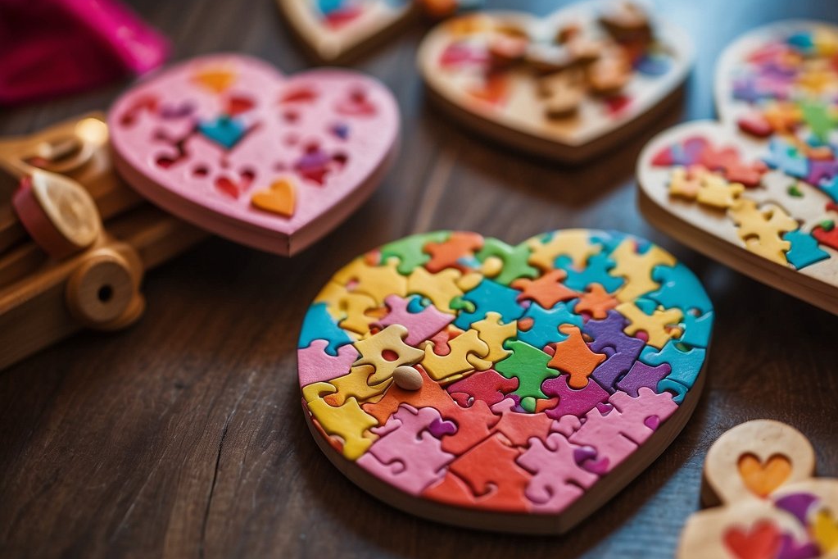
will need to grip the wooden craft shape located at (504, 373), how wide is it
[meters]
The wooden craft shape located at (504, 373): about 0.154 meters.
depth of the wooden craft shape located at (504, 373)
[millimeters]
Looks like 557 millimeters.
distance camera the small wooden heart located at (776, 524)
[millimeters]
Maybe 498 millimeters.
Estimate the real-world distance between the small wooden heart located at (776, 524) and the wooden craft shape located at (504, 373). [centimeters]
Best guess: 12.0 centimeters.
